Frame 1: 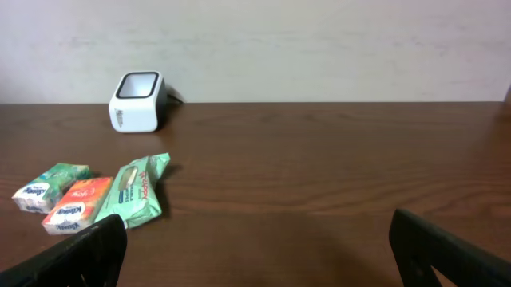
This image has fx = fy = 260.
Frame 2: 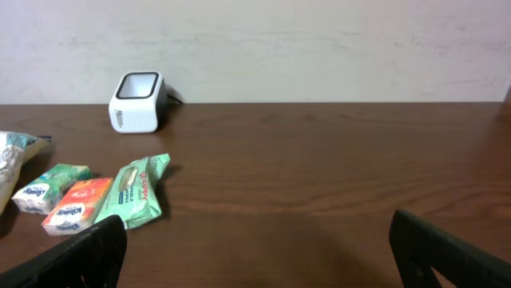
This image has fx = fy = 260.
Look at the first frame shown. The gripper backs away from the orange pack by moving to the right.
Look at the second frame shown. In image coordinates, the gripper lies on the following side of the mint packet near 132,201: right.
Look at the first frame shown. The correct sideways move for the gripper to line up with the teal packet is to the left.
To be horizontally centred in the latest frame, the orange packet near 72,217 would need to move right.
